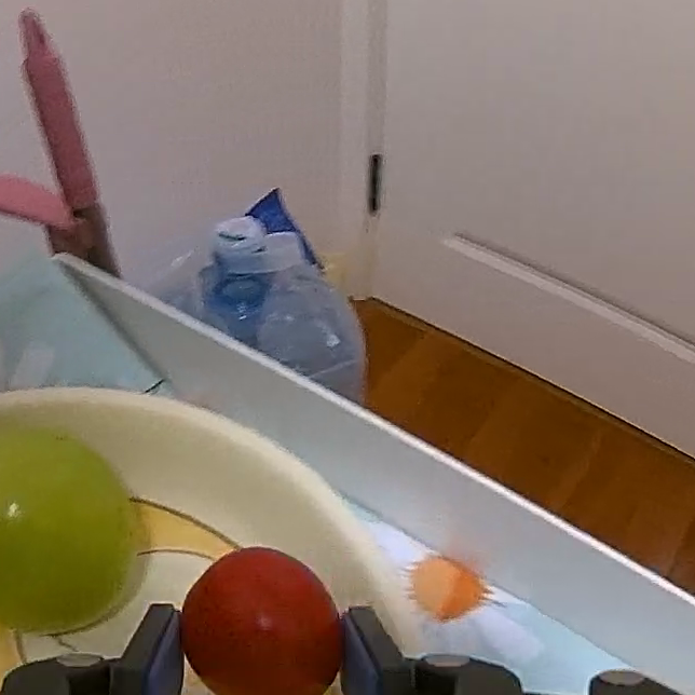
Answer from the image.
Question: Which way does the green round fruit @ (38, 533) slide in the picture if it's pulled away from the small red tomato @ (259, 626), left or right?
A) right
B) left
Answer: B

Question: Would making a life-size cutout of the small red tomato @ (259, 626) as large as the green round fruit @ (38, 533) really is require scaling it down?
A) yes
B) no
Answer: B

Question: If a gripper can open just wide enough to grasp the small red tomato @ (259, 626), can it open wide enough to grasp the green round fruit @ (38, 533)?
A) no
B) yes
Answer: A

